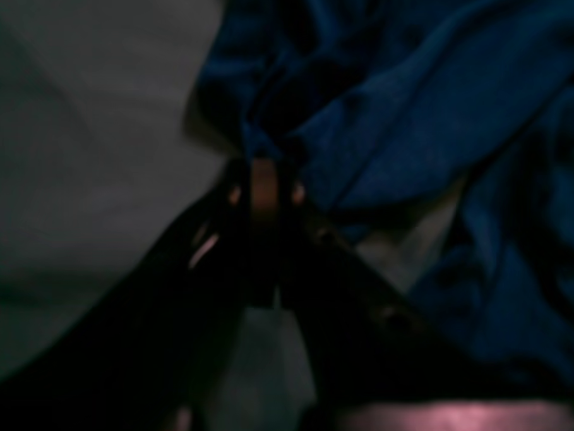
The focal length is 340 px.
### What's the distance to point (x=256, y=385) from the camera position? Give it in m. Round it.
That's 0.13 metres.

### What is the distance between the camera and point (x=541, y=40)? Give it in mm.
163 millimetres or so.

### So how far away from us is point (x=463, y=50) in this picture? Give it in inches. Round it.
Depth: 6 inches.

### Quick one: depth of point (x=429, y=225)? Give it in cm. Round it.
That's 16 centimetres.

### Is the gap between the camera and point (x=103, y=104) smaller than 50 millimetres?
no

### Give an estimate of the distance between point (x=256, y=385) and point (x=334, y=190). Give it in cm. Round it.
Just about 8 centimetres.

